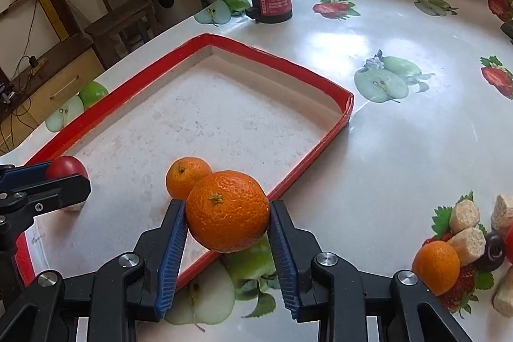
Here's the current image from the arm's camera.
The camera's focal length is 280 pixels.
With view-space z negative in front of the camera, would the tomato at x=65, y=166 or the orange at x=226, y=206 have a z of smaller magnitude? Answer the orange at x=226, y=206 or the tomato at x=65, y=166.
the orange
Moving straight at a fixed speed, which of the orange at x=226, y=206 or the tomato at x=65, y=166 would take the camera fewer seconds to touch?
the orange
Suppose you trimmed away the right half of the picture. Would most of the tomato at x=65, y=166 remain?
yes
